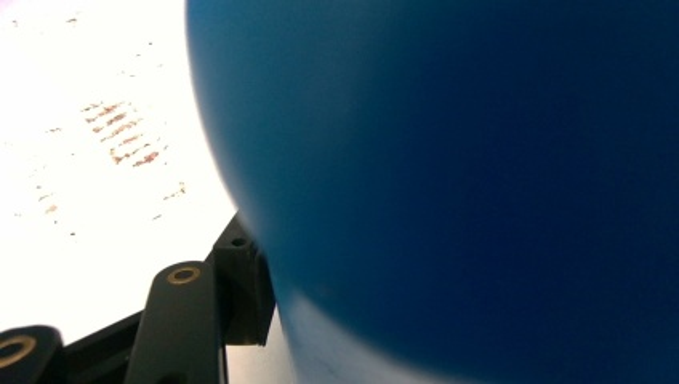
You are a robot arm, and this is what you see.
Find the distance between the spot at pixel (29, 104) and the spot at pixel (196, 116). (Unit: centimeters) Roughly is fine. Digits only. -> 11
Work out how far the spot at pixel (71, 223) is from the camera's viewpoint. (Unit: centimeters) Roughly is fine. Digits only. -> 18
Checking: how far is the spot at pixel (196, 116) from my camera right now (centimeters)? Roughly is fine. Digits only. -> 24
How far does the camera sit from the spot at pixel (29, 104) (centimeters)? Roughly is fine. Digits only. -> 23
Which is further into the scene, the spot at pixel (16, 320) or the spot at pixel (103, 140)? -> spot at pixel (103, 140)
